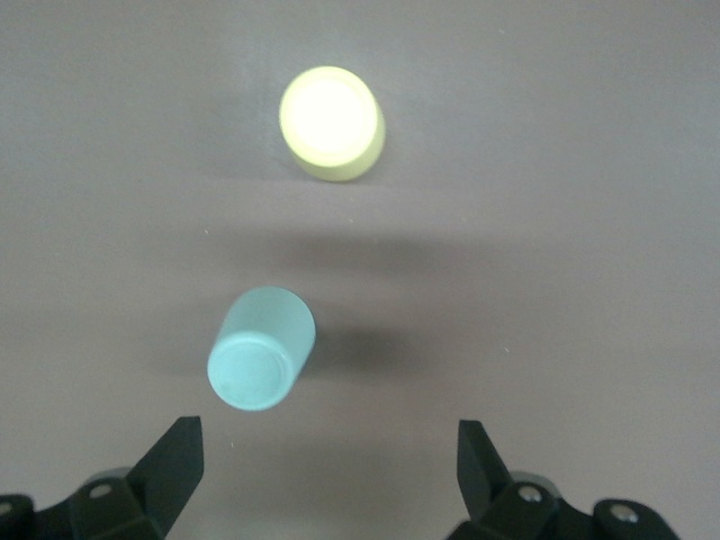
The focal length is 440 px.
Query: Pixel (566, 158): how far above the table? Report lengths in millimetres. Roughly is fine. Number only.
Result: 0
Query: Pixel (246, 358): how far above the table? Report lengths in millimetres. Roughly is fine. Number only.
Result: 84
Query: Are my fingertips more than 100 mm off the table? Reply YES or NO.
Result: YES
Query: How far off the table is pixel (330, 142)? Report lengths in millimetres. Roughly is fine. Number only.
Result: 80
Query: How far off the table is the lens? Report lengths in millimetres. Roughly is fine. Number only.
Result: 344
